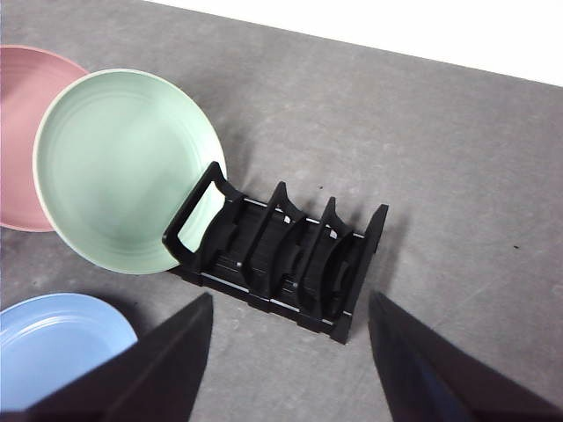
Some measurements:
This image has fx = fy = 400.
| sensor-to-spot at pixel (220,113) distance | 0.572 metres. |
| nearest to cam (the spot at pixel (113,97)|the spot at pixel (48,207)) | The spot at pixel (48,207). |
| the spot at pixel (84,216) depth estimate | 0.362 metres. |
